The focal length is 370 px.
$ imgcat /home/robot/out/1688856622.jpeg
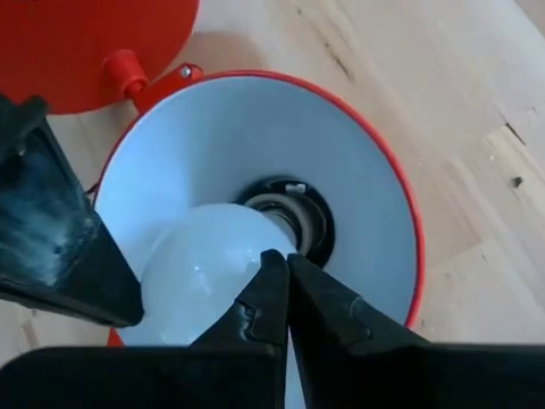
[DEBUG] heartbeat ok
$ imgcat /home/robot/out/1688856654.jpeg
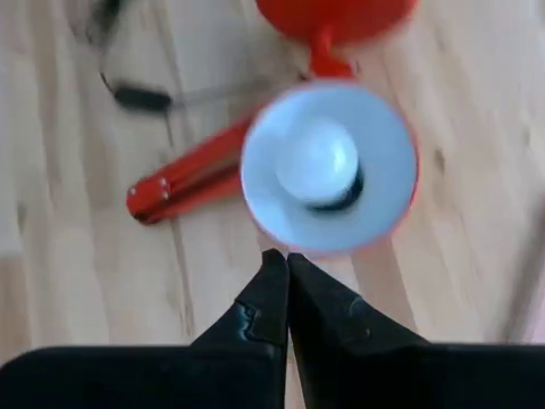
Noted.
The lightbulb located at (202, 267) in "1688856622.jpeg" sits 5 in from the camera.
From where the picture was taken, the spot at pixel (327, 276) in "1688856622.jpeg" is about 3 in away.
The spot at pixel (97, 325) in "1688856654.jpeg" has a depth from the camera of 15 in.
